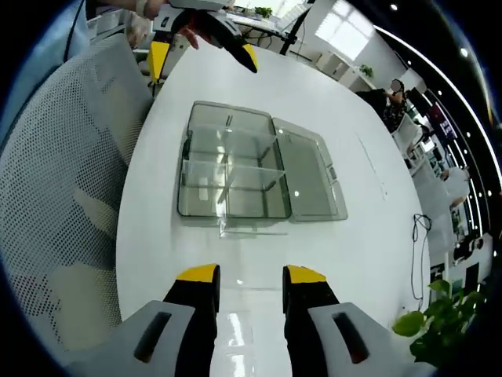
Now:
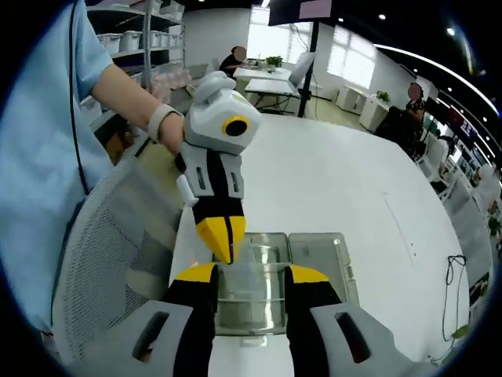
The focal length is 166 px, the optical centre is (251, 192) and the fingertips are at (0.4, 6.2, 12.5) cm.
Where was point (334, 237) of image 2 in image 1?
[315, 138]
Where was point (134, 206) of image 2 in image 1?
[105, 84]
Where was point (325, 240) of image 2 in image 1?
[306, 137]
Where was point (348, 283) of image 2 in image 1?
[332, 186]
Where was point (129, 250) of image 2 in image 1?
[90, 131]
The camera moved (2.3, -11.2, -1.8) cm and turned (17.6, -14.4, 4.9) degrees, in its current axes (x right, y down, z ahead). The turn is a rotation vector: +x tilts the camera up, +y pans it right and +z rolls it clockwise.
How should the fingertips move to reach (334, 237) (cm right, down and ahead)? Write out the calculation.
Match in image 1: (315, 138)
Lens distortion: too large to triangulate
Estimated depth ≈ 27.6 cm
Right of the camera ≈ 15.6 cm
Down from the camera ≈ 8.5 cm
From the fingertips = (right, down, depth) - fingertips = (15.6, 8.5, 27.6) - (0.4, 6.2, 12.5) = (15.2, 2.3, 15.1) cm
Between the fingers? no
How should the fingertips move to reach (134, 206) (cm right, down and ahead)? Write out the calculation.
Match in image 1: (105, 84)
Lens distortion: too large to triangulate
Estimated depth ≈ 23.6 cm
Right of the camera ≈ -20.3 cm
Down from the camera ≈ 2.6 cm
From the fingertips = (right, down, depth) - fingertips = (-20.3, 2.6, 23.6) - (0.4, 6.2, 12.5) = (-20.7, -3.6, 11.1) cm
Between the fingers? no
